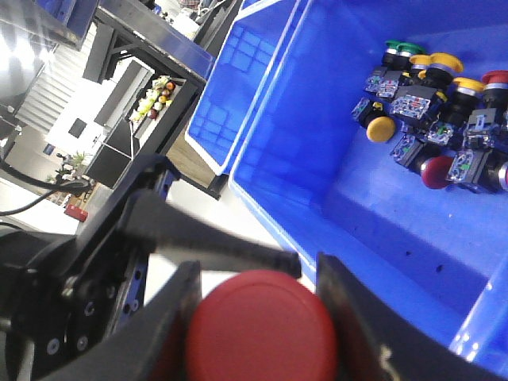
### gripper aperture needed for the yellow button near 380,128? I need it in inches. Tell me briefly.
To fit around the yellow button near 380,128, the fingers should spread 1.5 in.

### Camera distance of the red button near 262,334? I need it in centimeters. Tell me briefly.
In this image, the depth of the red button near 262,334 is roughly 8.7 cm.

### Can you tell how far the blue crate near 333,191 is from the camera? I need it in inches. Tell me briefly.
Relative to the camera, the blue crate near 333,191 sits at a depth of 23.8 in.

